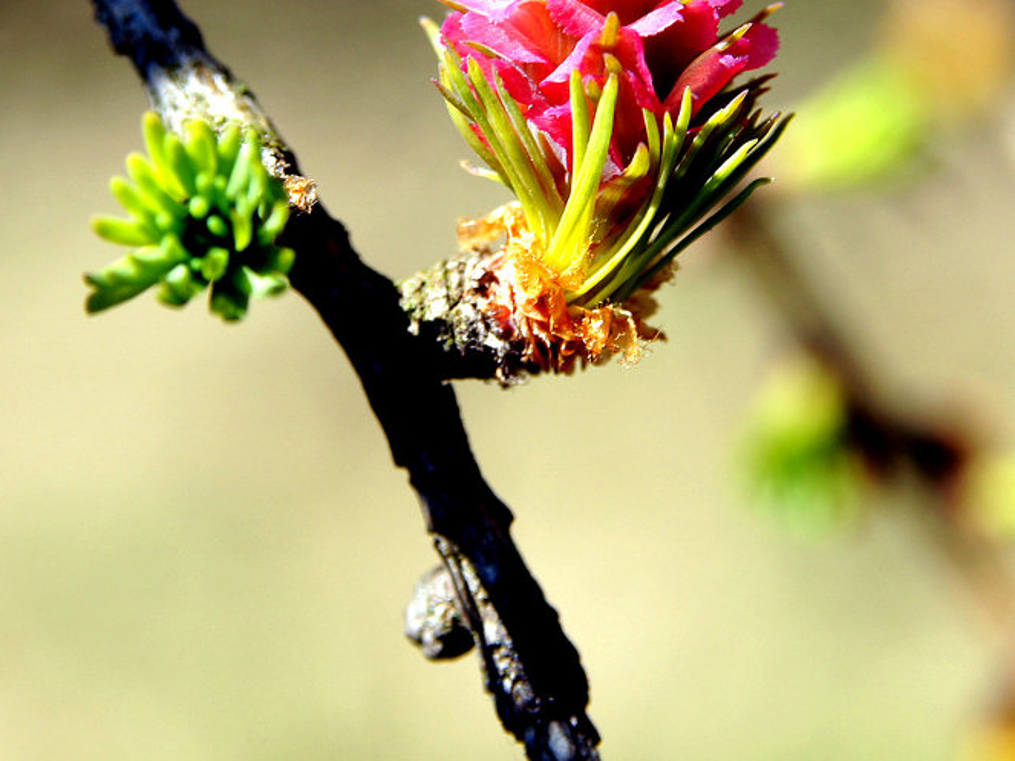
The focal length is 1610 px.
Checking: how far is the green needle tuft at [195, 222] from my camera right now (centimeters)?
~5.5 centimeters
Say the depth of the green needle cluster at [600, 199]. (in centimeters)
~6.1 centimeters
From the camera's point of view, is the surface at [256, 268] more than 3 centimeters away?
Yes
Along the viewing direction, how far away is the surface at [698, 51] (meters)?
~0.059 meters
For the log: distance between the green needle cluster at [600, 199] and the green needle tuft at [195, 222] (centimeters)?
~1.6 centimeters
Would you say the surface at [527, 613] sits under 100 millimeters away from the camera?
Yes
